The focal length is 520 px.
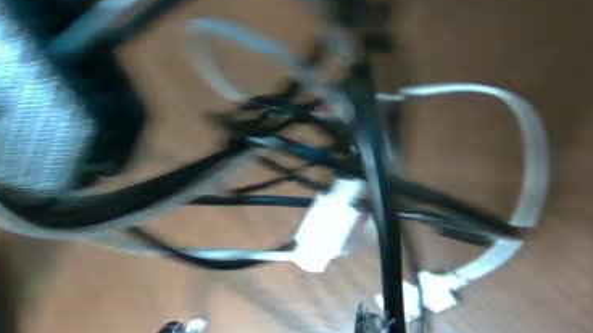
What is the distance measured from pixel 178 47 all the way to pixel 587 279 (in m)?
0.280

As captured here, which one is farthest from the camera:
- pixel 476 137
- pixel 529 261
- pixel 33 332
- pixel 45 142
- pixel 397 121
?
pixel 33 332

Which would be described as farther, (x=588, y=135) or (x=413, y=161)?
(x=413, y=161)

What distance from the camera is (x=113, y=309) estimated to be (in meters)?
0.316

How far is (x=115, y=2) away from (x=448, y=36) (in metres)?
0.203

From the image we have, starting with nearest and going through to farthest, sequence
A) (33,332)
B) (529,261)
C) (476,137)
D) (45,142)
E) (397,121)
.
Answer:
1. (45,142)
2. (529,261)
3. (476,137)
4. (397,121)
5. (33,332)

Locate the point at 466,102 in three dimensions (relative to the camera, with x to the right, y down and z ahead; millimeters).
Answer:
(75, -29, 241)

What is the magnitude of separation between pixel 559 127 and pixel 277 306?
0.485ft

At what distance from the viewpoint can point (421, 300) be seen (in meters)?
0.223

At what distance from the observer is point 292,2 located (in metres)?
0.317

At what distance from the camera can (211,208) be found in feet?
0.983

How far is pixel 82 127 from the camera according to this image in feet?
0.243

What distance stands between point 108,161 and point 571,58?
20.5 centimetres

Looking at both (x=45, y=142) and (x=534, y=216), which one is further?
(x=534, y=216)

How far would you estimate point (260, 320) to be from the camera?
0.259m

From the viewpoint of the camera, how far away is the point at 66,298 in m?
0.343

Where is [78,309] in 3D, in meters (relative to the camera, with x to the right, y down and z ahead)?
(-0.145, 0.095, 0.334)

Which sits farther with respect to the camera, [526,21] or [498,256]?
[526,21]

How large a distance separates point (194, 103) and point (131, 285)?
4.79 inches

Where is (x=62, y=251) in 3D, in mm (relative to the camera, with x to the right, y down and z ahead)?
(-168, 61, 361)

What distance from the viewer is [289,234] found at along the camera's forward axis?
267mm

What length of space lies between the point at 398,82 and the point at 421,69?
0.012 m

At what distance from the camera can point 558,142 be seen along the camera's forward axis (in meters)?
0.215
